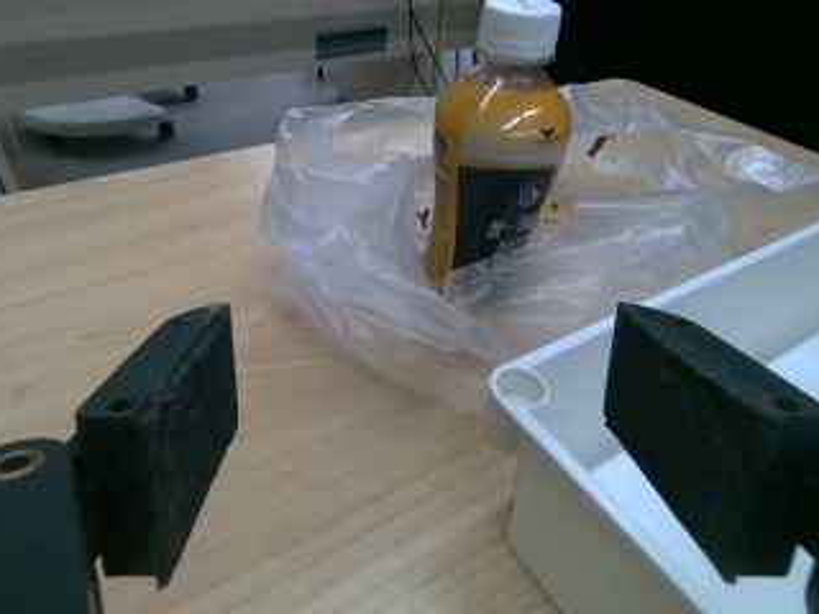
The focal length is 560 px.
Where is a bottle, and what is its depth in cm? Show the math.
Position in the image: (500, 108)
Opposite edges: (436, 141), (564, 150)
Span in the image = √((564 - 436)² + (150 - 141)²) = 128 px
Real span ≈ 5.2 cm
Depth = focal length · real span / span in the image = 560 · 5.2 / 128 = 22.8 cm
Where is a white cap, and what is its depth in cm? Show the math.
Position in the image: (515, 37)
Opposite edges: (479, 29), (559, 29)
Span in the image = 559 - 479 = 80 px
Real span ≈ 2.9 cm
Depth = focal length · real span / span in the image = 560 · 2.9 / 80 = 20.3 cm
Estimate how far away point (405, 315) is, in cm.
20.4
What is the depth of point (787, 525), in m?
0.07
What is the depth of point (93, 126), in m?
1.66
